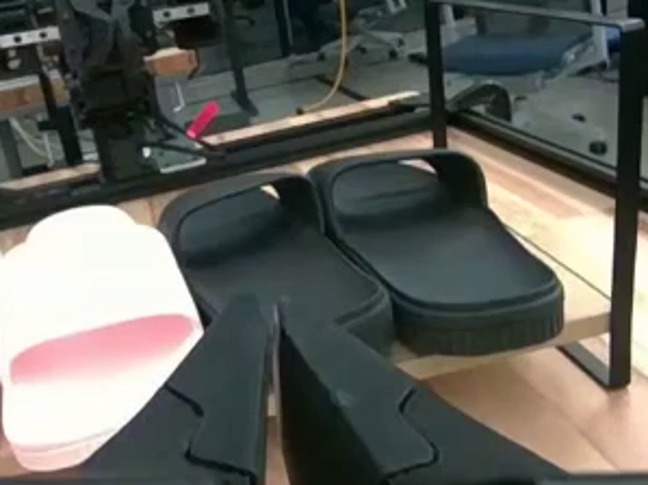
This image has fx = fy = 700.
Q1. How far away does the spot at (638,304) sit from the point where this was shot? (in millimetres)
A1. 450 mm from the camera.

Q2. Does the spot at (339,89) or the spot at (599,120) sit farther from the camera?
A2. Farther: the spot at (339,89)

Q3. How far is the spot at (601,425) from me, looking through this camera? (in millimetres)
A3. Its depth is about 359 mm.

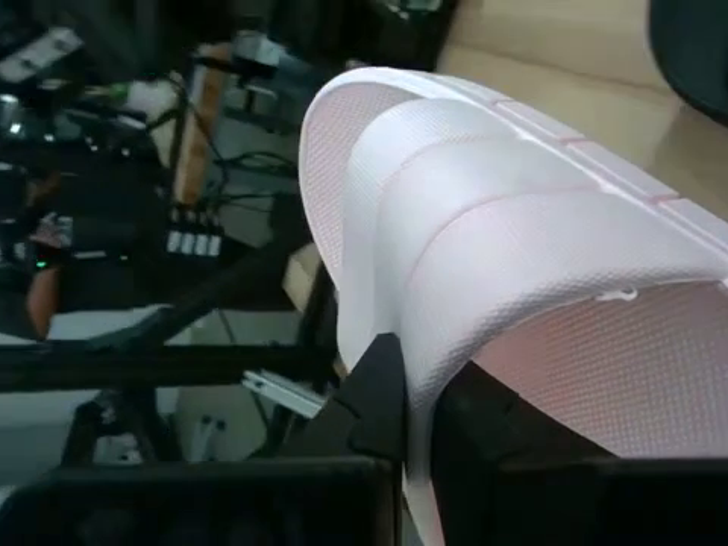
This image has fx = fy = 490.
Q4. How far away does the spot at (452,178) sit from the point where this was shot? (in millimetres)
A4. 108 mm from the camera.

Q5. Does the spot at (105,381) or the spot at (405,226) sit farther from the camera?
A5. Farther: the spot at (105,381)

Q6. How far is the spot at (146,381) from me, looking through this camera? (in millimetres)
A6. Its depth is about 486 mm.

